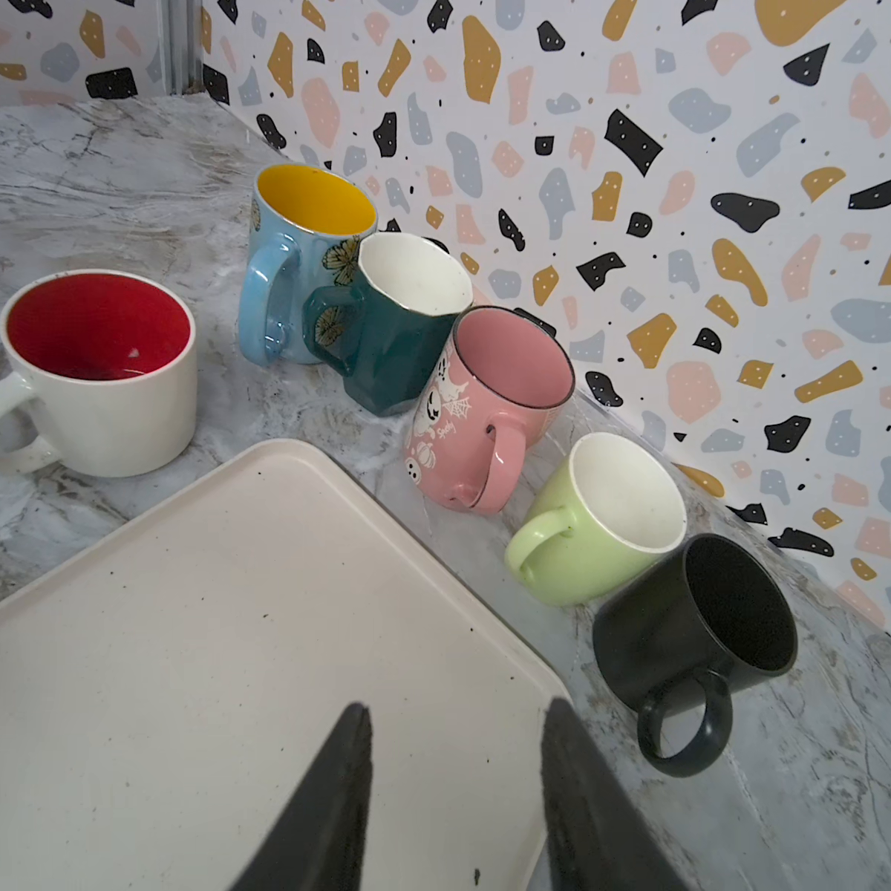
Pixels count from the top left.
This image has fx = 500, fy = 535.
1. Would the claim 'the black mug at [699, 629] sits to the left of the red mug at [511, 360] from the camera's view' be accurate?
No.
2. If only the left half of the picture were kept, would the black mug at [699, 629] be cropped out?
Yes.
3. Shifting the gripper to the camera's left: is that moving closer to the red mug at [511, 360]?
No.
